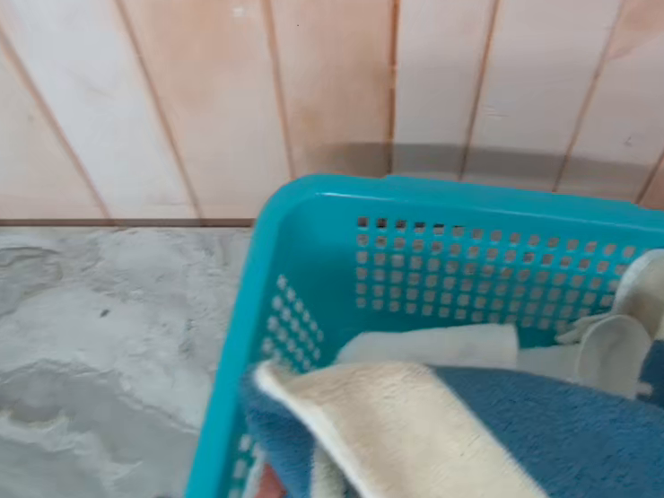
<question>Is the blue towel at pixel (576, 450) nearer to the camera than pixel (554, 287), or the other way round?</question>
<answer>the blue towel at pixel (576, 450)</answer>
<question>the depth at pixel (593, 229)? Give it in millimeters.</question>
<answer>304mm</answer>
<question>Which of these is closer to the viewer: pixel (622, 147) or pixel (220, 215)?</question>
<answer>pixel (622, 147)</answer>
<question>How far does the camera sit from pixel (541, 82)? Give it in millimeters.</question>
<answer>329mm</answer>
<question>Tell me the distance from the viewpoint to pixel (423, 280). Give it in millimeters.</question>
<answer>358mm</answer>
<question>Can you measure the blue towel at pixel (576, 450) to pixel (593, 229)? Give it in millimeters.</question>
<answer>127mm</answer>
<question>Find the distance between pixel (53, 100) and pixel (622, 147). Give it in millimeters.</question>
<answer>348mm</answer>
